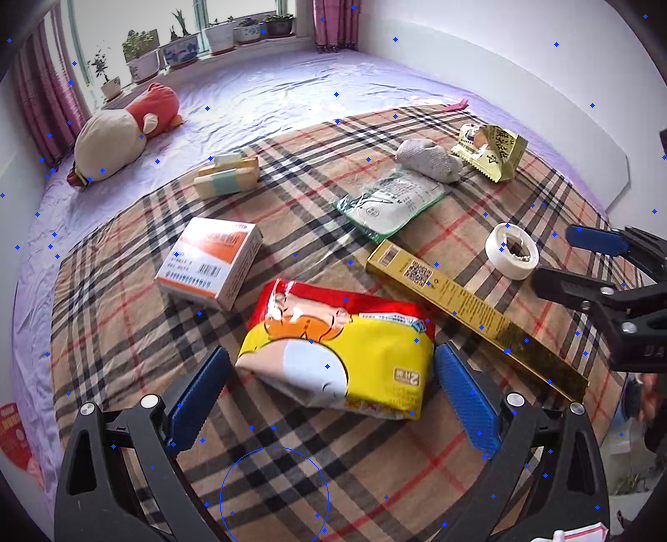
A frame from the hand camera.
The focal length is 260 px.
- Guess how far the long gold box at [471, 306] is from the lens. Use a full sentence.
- The long gold box at [471, 306] lies at roughly 11.2 centimeters from the camera.
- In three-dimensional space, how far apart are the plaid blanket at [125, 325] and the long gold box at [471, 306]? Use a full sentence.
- The Euclidean distance from the plaid blanket at [125, 325] to the long gold box at [471, 306] measures 20.1 centimeters.
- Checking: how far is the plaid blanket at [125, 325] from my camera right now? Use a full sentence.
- Seen from the camera, the plaid blanket at [125, 325] lies at a depth of 12.1 centimeters.
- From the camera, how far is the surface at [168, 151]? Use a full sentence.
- Measured from the camera, the surface at [168, 151] is 66.8 centimeters away.
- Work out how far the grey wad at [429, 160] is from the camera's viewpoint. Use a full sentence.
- The grey wad at [429, 160] appears at a camera distance of 17.0 centimeters.
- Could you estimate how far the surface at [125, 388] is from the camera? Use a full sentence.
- From where the picture was taken, the surface at [125, 388] is about 9.9 centimeters away.
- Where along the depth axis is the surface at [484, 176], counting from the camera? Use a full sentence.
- The distance between the lens and the surface at [484, 176] is 19.2 centimeters.
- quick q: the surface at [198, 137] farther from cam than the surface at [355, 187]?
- yes
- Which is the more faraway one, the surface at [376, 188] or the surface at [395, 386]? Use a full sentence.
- Out of the surface at [376, 188] and the surface at [395, 386], the one further from the camera is the surface at [376, 188].
